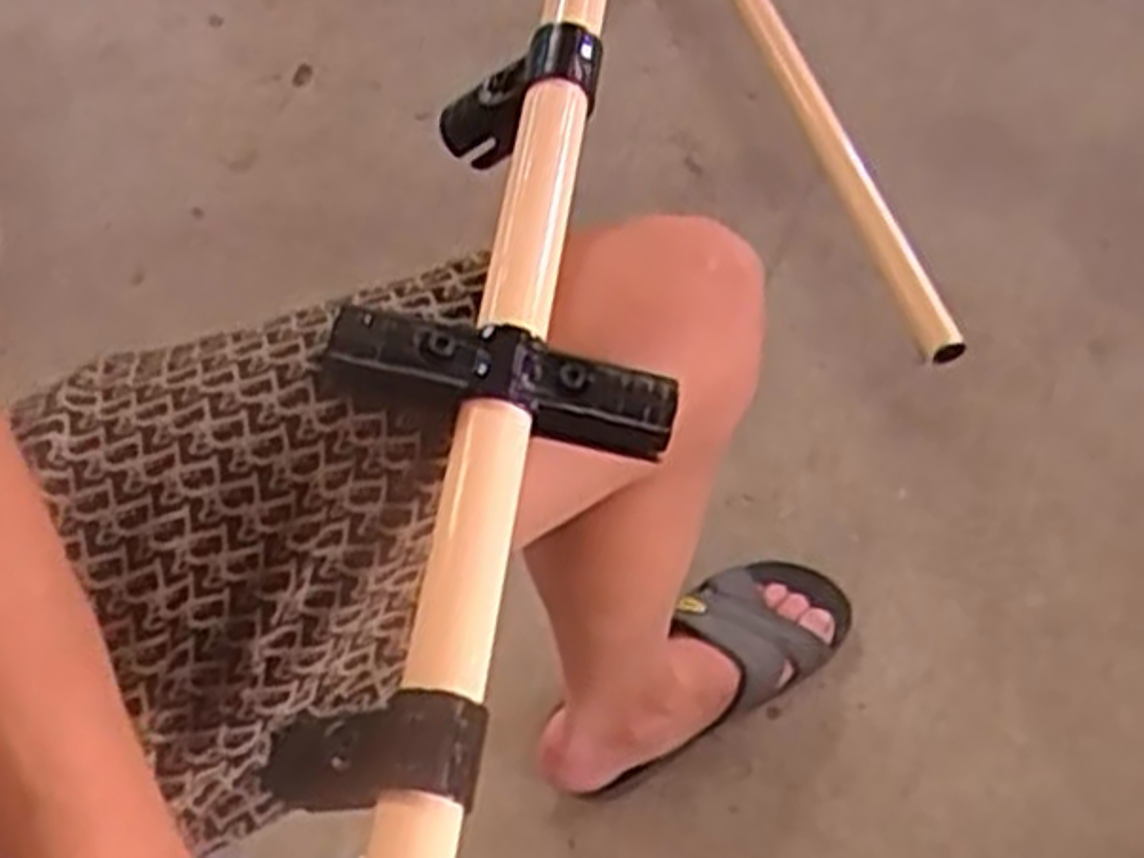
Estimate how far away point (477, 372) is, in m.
0.48
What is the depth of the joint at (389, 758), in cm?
44.0
